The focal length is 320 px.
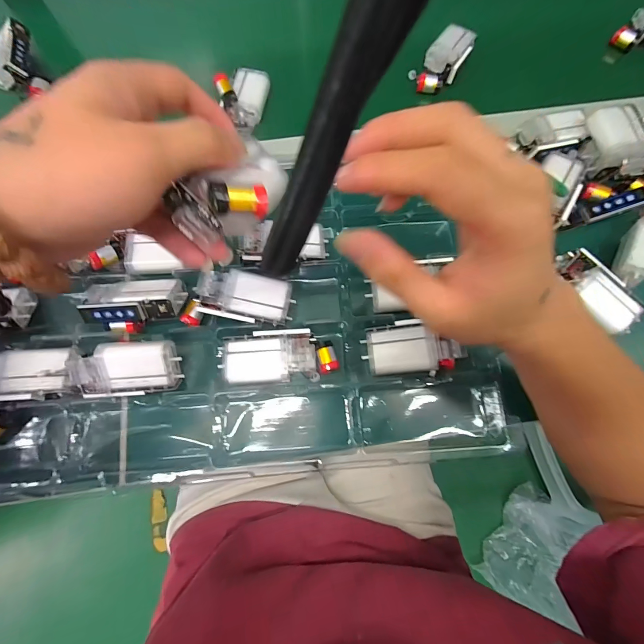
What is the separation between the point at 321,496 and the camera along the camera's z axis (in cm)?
42.3

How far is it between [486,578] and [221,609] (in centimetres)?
90.2

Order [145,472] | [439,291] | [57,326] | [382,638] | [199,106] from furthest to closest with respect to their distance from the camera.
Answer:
[57,326] > [145,472] > [382,638] > [199,106] > [439,291]

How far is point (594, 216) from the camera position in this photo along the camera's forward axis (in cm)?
32.3

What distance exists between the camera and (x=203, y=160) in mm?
148

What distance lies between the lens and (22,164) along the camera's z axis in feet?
0.372

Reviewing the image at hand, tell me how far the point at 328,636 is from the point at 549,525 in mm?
874

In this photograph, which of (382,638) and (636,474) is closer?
(636,474)

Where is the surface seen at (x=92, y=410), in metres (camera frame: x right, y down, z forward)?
(-0.203, 0.078, 0.285)

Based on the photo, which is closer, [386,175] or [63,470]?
[386,175]

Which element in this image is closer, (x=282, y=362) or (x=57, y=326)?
(x=282, y=362)

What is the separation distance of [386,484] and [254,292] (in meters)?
0.305

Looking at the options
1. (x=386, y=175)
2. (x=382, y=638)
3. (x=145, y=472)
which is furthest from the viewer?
(x=145, y=472)

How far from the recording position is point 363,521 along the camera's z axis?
387 millimetres

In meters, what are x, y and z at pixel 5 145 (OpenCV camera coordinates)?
(-0.111, -0.062, 0.114)

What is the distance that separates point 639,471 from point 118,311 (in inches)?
15.89

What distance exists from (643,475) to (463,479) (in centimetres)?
83.9

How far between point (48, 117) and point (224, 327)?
0.596ft

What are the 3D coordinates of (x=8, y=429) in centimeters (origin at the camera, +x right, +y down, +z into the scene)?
(-26.9, 9.2, 27.8)

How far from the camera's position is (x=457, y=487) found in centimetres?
94.4

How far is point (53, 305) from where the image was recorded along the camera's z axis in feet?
1.060

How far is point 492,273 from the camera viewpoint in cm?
14.2

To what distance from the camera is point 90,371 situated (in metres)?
0.264
